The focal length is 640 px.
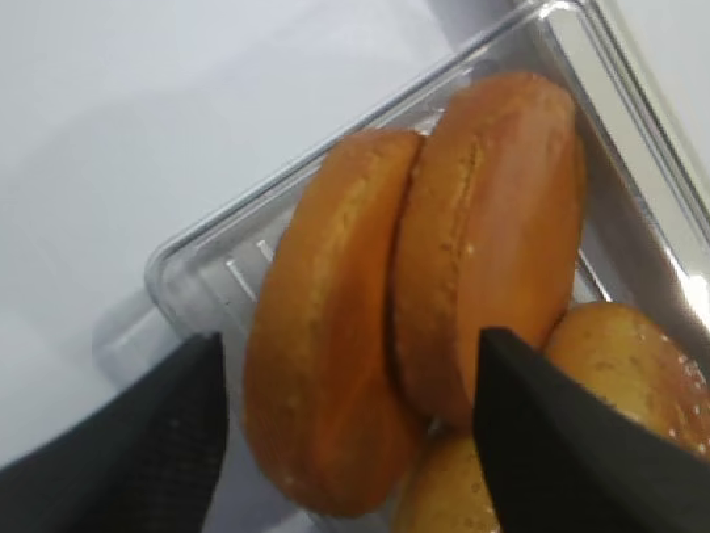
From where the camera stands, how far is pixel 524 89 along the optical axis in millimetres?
156

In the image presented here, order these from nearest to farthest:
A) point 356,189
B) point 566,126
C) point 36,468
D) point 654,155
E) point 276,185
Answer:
1. point 36,468
2. point 356,189
3. point 566,126
4. point 276,185
5. point 654,155

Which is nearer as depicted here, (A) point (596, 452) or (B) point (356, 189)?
(A) point (596, 452)

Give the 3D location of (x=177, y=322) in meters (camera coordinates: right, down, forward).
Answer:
(-0.056, 0.018, 0.203)

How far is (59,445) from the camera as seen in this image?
78 millimetres

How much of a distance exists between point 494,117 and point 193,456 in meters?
0.096

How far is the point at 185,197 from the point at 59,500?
0.143 meters

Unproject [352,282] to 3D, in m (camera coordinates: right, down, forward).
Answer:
(-0.001, 0.003, 0.130)

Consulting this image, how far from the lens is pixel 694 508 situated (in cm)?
6.3

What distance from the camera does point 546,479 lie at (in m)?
0.087

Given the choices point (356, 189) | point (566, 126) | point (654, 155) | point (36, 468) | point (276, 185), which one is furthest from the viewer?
point (654, 155)

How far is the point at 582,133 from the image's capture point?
197mm

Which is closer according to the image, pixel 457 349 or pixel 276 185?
pixel 457 349

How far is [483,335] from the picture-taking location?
0.117 metres

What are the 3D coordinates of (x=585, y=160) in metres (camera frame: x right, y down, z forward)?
(0.072, -0.033, 0.201)

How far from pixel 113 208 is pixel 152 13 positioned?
5.9cm

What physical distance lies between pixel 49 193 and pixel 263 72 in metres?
0.074

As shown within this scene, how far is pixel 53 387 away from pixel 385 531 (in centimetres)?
11.9

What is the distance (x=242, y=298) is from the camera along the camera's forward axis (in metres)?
0.205

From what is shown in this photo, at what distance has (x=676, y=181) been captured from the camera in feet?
0.757

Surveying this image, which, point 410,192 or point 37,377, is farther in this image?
point 37,377

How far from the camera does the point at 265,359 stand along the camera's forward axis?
0.406ft

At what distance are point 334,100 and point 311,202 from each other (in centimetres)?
8.3
